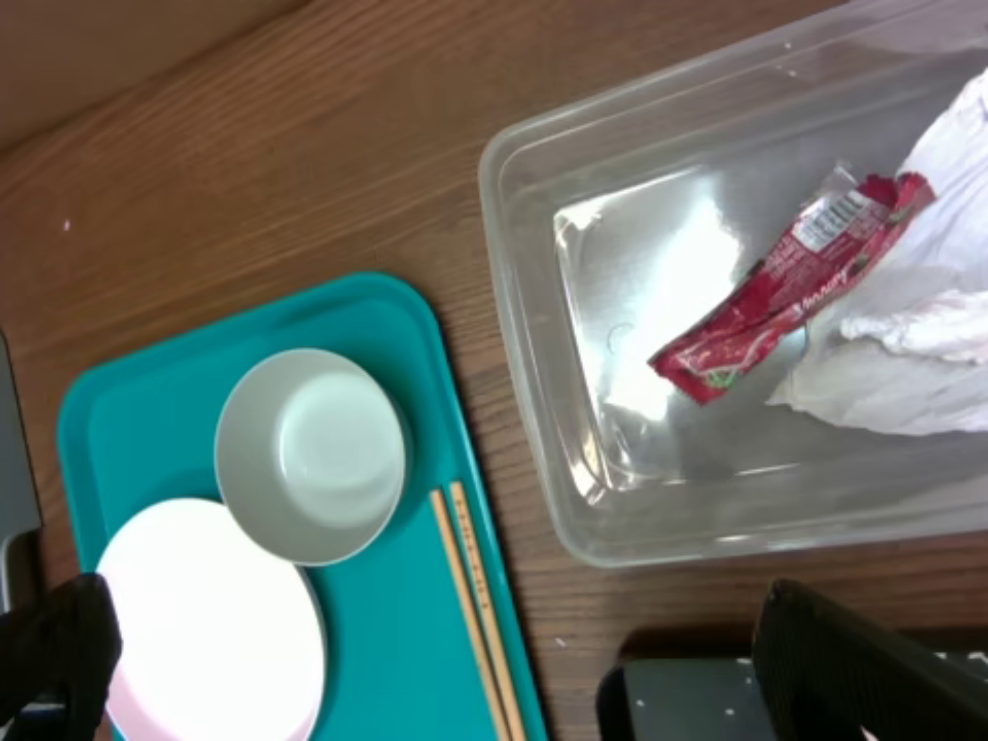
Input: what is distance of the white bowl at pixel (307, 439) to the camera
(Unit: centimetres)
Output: 41.8
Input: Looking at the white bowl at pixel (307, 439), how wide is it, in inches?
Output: 4.4
